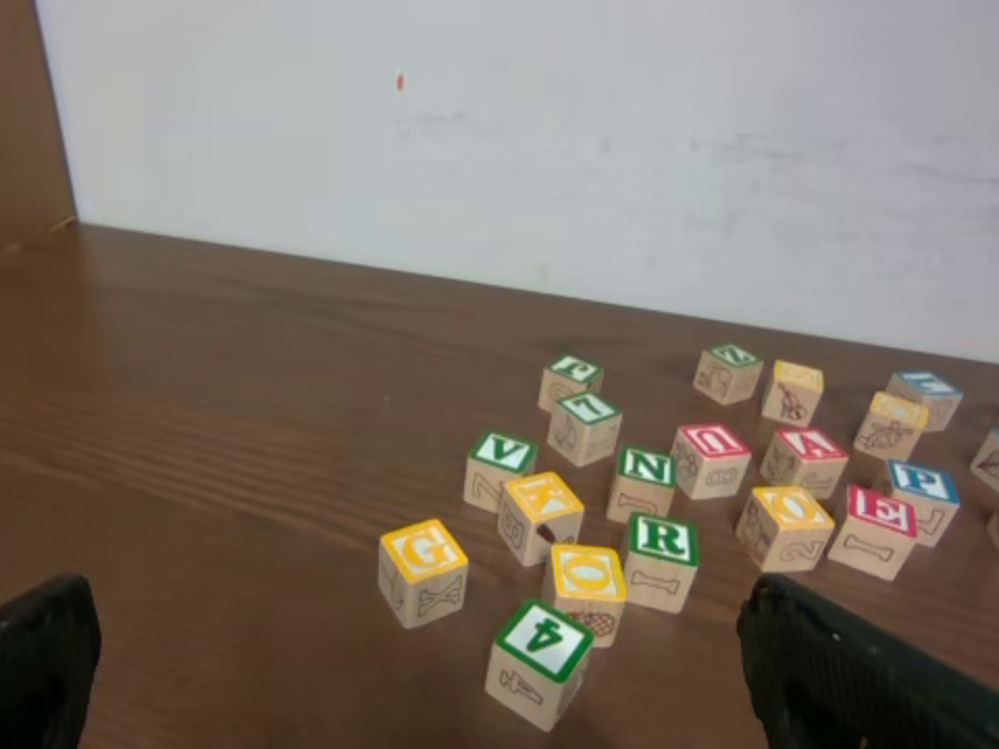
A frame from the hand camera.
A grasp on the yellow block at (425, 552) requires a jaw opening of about 1 in.
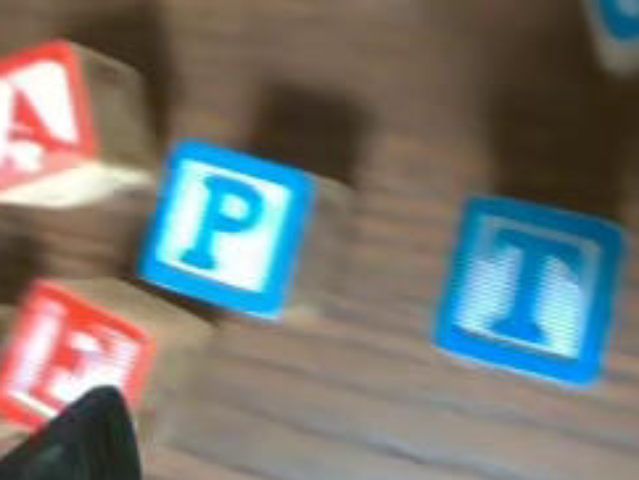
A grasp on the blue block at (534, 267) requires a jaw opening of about 1 in.
